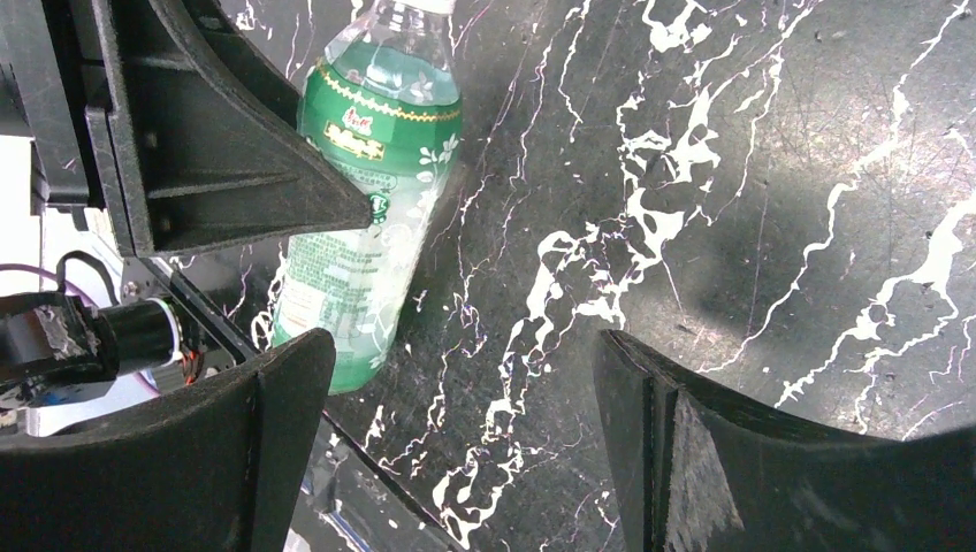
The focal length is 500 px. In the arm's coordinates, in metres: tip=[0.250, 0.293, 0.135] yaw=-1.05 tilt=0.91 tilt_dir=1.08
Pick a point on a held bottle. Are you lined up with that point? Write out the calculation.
Held bottle: pixel (374, 192)
Where the gripper would land if lowered vertically: (602, 287)
Offset right in the picture: about -0.061 m
Offset up in the picture: about 0.044 m
Picture right, in the arm's axes = (cos(yaw), sin(yaw)) = (cos(-1.05), sin(-1.05)) = (0.498, -0.867)
Picture up, in the arm's axes = (-sin(yaw), cos(yaw)) = (0.867, 0.498)
Move = offset right * picture right + offset up * picture up = -0.061 * (0.498, -0.867) + 0.044 * (0.867, 0.498) = (0.008, 0.075) m
Target = tip + move = (0.250, 0.293) + (0.008, 0.075) = (0.258, 0.368) m
Distance to move = sqrt(0.008^2 + 0.075^2) = 0.075 m
Lined up (within 0.02 m)? 0.075 >= 0.02, so no
